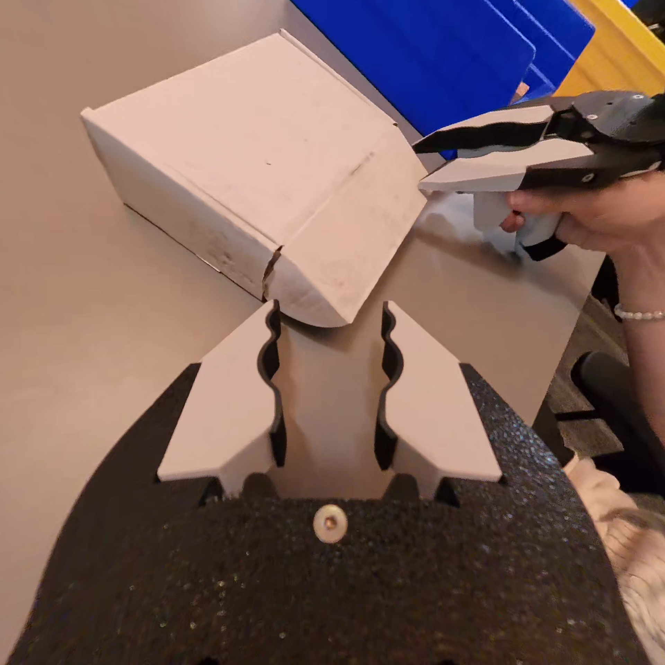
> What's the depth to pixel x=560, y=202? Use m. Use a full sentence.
Pixel x=560, y=202 is at a depth of 0.201 m.
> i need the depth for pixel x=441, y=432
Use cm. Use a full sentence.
In camera coordinates, pixel x=441, y=432 has a depth of 7.1 cm.
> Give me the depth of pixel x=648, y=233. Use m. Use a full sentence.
Relative to the camera, pixel x=648, y=233 sits at a depth of 0.211 m.
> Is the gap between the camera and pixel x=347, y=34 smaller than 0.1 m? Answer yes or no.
No
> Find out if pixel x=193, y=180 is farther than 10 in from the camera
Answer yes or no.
No
